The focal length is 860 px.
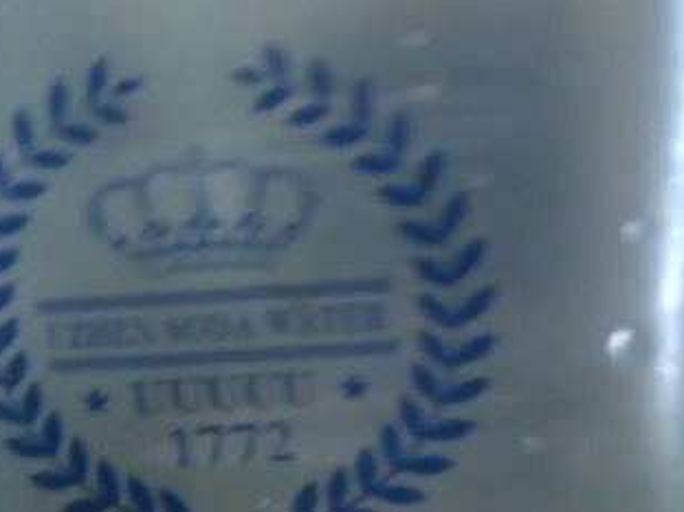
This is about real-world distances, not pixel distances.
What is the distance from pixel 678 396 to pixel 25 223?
0.138 ft

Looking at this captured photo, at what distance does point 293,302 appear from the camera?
0.053 meters

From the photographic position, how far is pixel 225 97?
52 millimetres

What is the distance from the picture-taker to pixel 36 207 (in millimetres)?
54

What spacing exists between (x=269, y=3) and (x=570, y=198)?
2.1cm

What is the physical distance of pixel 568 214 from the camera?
0.051 m

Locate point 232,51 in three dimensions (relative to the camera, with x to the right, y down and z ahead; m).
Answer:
(-0.006, -0.012, 0.051)

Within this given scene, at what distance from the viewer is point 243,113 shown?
0.170ft

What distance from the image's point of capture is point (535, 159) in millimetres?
51

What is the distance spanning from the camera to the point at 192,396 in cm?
5.5

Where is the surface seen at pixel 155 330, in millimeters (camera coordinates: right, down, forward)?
(-12, 5, 54)

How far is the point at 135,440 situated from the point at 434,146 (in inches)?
1.04

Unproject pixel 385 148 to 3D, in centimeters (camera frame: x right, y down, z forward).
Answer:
(0.3, -0.6, 5.1)

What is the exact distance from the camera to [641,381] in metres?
0.052

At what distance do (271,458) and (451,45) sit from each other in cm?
2.8

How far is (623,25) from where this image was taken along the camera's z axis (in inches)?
1.93
